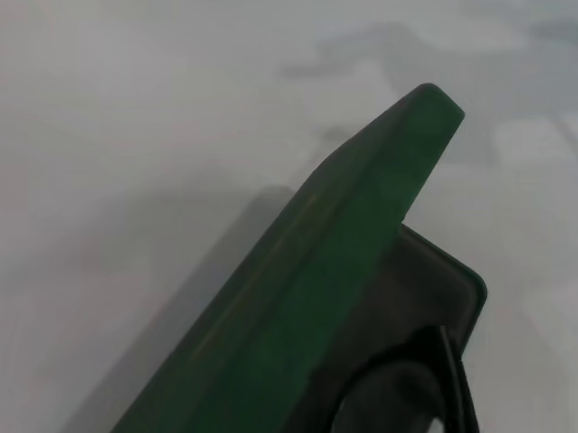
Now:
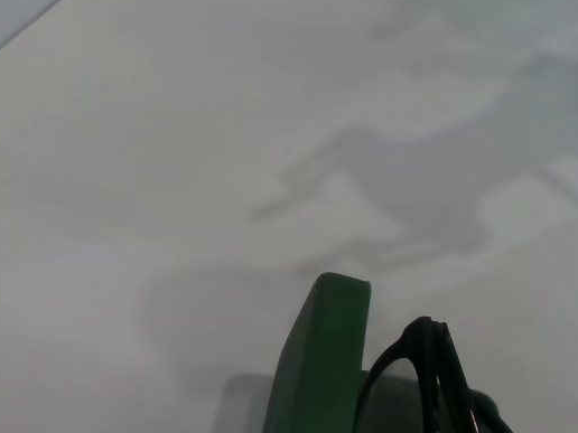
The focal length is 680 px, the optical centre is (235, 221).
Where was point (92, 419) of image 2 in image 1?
[108, 178]
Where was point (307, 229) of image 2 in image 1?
[350, 91]
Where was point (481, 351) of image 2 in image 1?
[481, 244]
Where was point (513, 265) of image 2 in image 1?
[529, 185]
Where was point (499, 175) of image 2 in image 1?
[537, 108]
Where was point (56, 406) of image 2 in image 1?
[75, 156]
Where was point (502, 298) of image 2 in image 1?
[512, 208]
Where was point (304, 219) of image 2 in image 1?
[350, 82]
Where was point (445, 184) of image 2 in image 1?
[487, 98]
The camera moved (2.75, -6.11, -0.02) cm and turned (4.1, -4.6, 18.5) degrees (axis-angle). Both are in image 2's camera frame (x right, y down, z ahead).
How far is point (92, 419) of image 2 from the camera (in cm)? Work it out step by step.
In image 1: (108, 178)
Lens distortion: small
Without the rotation = (108, 178) rotated by (-4.1, 4.6, -18.5) degrees = (164, 259)
Parallax in y = 259 - 419 = -160 px
Pixels from centre = 259 - 221 = 38 px
Depth = (focal length · move down - pixels from centre · move ahead) / parallax = (680 · (-6.11) - 38 · (-0.02)) / (-160) = (-4154.8 - (-0.76)) / (-160) = -4154.04 / (-160) = 26.0 cm
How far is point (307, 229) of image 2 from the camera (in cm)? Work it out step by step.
In image 1: (350, 91)
Lens distortion: small
Without the rotation = (350, 91) rotated by (-4.1, 4.6, -18.5) degrees = (364, 100)
Parallax in y = 100 - 229 = -129 px
Pixels from centre = 100 - 221 = -121 px
Depth = (focal length · move down - pixels from centre · move ahead) / parallax = (680 · (-6.11) - (-121) · (-0.02)) / (-129) = (-4154.8 - 2.42) / (-129) = -4157.22 / (-129) = 32.2 cm
